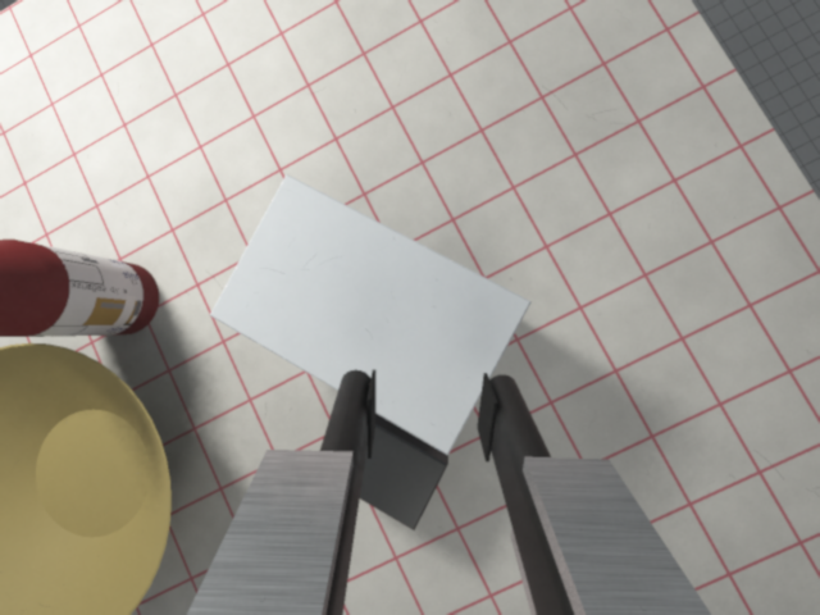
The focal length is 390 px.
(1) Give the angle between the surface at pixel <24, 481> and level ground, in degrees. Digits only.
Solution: 39
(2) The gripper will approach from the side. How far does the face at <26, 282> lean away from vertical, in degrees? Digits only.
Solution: 30
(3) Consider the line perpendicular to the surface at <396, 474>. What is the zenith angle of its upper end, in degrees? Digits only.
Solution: 0
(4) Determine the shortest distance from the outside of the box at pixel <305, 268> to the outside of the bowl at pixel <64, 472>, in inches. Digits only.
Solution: 2.9
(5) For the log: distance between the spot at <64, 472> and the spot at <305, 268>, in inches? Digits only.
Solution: 9.6
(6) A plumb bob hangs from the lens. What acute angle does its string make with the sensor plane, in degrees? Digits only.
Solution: 84
